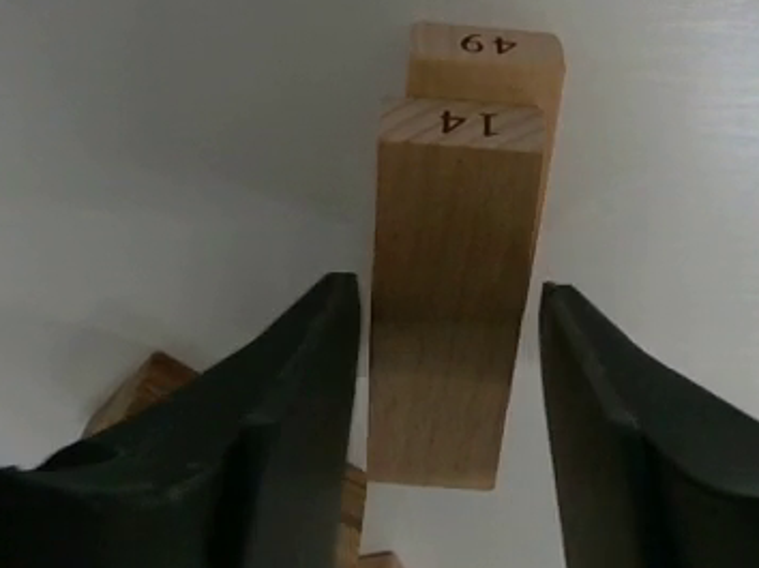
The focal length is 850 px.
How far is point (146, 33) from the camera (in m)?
0.141
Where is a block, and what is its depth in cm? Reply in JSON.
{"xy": [459, 163], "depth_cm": 11.8}
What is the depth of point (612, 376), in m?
0.094
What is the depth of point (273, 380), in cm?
9.3
